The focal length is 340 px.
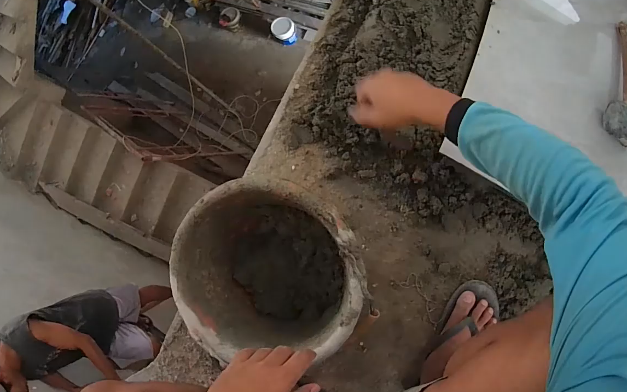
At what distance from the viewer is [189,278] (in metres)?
0.494

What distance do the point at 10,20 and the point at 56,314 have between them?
248.2 cm

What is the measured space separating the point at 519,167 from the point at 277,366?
0.326 m

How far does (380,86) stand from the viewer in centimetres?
42.2

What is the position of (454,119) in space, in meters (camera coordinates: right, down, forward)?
(0.161, -0.083, 0.349)

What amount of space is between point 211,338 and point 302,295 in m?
0.177

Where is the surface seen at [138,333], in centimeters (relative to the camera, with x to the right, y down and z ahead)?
(-76.2, 63.5, 127.9)

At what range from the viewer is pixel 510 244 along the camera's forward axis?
559 mm

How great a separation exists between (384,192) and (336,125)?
0.151 metres

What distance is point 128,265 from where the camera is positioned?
2306mm

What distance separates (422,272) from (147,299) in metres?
1.479

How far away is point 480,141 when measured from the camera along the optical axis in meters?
0.332

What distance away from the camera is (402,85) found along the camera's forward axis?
406 millimetres

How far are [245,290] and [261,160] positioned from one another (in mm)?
254

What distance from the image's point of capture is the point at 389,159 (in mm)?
602

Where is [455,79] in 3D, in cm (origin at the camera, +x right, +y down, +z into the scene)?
(25.6, -19.8, 53.2)

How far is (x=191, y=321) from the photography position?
461 millimetres

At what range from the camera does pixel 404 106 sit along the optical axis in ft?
1.304
